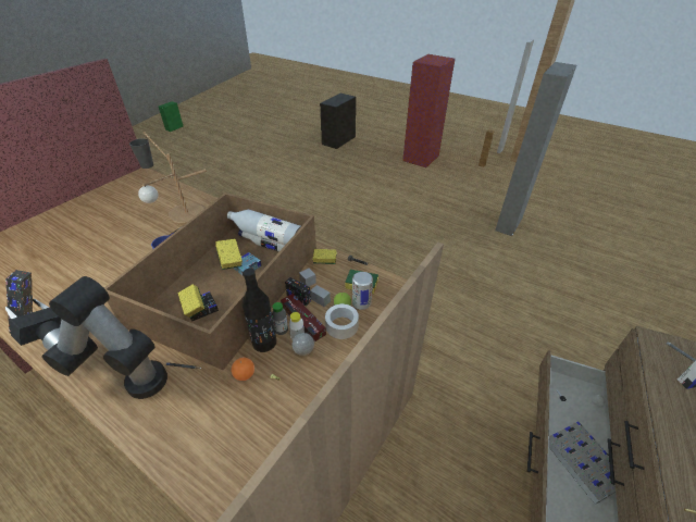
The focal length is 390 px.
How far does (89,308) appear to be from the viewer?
0.928 m

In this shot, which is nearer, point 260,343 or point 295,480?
point 295,480

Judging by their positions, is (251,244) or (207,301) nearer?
(207,301)

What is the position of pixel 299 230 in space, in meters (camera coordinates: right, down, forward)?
(-0.171, -0.110, 1.395)

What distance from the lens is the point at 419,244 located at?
275.9 centimetres

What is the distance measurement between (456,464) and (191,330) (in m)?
1.243

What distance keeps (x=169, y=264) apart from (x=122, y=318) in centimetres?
23.9

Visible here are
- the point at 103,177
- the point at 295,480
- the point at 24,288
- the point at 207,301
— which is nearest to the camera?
the point at 295,480

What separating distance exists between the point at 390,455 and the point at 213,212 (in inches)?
49.01

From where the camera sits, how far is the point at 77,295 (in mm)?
913

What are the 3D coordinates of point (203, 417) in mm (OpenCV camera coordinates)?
(-385, 417, 1053)

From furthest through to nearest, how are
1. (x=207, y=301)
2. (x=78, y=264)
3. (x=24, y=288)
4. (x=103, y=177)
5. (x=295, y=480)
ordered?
1. (x=103, y=177)
2. (x=78, y=264)
3. (x=207, y=301)
4. (x=24, y=288)
5. (x=295, y=480)

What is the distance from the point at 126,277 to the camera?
48.48 inches

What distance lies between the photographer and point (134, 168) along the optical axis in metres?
2.053

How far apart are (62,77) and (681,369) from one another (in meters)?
2.568

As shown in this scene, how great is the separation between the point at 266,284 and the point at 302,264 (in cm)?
24.6

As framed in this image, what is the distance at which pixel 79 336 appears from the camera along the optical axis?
978mm

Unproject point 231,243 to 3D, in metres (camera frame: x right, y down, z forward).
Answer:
(-0.435, -0.067, 1.468)

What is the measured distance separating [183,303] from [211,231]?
38.5 centimetres

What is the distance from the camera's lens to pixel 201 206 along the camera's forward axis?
1.789 m

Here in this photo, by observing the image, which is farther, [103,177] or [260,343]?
[103,177]

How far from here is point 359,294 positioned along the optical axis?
4.224ft

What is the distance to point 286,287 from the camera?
135.8 cm
